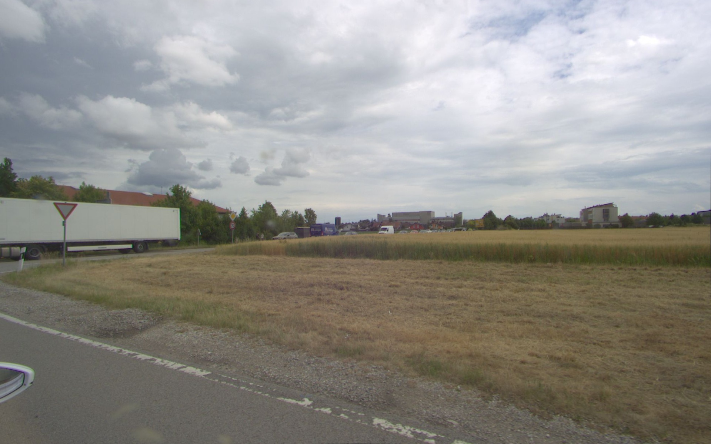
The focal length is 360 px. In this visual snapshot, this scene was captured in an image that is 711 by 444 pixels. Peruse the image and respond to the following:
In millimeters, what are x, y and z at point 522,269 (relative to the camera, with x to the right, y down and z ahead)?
(6524, 1550, 14257)

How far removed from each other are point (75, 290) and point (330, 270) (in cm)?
830

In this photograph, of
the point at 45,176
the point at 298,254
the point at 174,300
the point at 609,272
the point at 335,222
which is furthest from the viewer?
the point at 335,222

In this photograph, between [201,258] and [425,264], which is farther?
[201,258]

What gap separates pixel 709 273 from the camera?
12.7 meters

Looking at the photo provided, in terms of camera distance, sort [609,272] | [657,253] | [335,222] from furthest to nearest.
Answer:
[335,222]
[657,253]
[609,272]

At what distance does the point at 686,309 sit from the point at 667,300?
0.79 metres

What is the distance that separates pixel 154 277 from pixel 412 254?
40.5 ft

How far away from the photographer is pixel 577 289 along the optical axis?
31.6 ft

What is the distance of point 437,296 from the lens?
9.20m

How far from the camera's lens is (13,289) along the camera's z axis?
32.2ft

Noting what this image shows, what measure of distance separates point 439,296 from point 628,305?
399 cm

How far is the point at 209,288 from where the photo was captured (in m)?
10.5

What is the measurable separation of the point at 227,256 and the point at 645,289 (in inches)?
777

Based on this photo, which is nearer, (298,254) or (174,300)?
(174,300)

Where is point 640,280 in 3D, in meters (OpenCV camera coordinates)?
(8.85, 1.55, 11.33)

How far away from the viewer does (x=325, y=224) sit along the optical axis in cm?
4821

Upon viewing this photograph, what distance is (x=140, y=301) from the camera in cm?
777

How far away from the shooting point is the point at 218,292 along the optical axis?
9698 mm

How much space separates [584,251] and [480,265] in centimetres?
513

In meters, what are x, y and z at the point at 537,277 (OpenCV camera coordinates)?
(6.23, 1.61, 12.47)

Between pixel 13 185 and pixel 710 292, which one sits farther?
pixel 13 185

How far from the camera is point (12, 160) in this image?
3937cm
